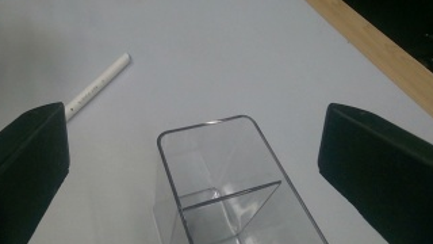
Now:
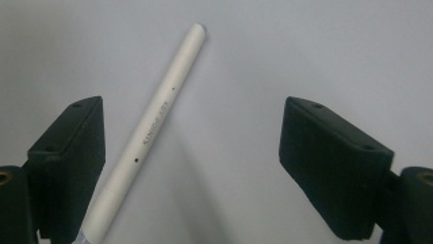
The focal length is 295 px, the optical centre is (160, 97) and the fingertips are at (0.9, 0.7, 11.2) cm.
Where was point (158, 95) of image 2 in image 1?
[93, 82]
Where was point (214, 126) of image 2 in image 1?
[121, 104]
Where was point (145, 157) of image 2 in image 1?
[78, 111]
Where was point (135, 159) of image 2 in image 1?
[71, 108]
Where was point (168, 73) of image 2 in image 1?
[102, 73]
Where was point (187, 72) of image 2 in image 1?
[113, 75]
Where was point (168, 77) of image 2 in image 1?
[102, 75]
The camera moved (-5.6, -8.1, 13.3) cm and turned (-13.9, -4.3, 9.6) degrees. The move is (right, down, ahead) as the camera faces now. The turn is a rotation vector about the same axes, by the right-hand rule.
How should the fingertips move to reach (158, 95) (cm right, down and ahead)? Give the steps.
In image 1: (93, 82)
Lens distortion: small
Corrected for the turn = (93, 82) rotated by (13.9, 4.3, -9.6) degrees = (106, 19)
Shift in y = 19 - 95 = -76 px
Pixels from centre = 19 - 97 = -78 px
Depth = (focal length * move down - pixels from centre * move ahead) / shift = (295 * (-8.1) - (-78) * 13.3) / (-76) = (-2389.5 - (-1037.4)) / (-76) = -1352.1 / (-76) = 17.8 cm
Right of the camera = (x - centre x) * depth / focal length = (158 - 160) * 17.8 / 295 = -0.1 cm
Down from the camera = (y - centre y) * depth / focal length = (95 - 97) * 17.8 / 295 = -0.1 cm
From the fingertips = (right, down, depth) - fingertips = (-0.1, -0.1, 17.8) - (0.9, 0.7, 11.2) = (-1.0, -0.8, 6.6) cm
Would the fingertips close on that exact spot? no
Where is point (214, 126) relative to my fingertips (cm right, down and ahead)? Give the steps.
In image 1: (121, 104)
Lens distortion: small
Corrected for the turn = (121, 104) rotated by (13.9, 4.3, -9.6) degrees = (138, 37)
Shift in y = 37 - 126 = -89 px
Pixels from centre = 37 - 97 = -60 px
Depth = (focal length * move down - pixels from centre * move ahead) / shift = (295 * (-8.1) - (-60) * 13.3) / (-89) = (-2389.5 - (-798)) / (-89) = -1591.5 / (-89) = 17.9 cm
Right of the camera = (x - centre x) * depth / focal length = (214 - 160) * 17.9 / 295 = 3.3 cm
Down from the camera = (y - centre y) * depth / focal length = (126 - 97) * 17.9 / 295 = 1.8 cm
From the fingertips = (right, down, depth) - fingertips = (3.3, 1.8, 17.9) - (0.9, 0.7, 11.2) = (2.4, 1.1, 6.7) cm
Would the fingertips close on that exact spot? no
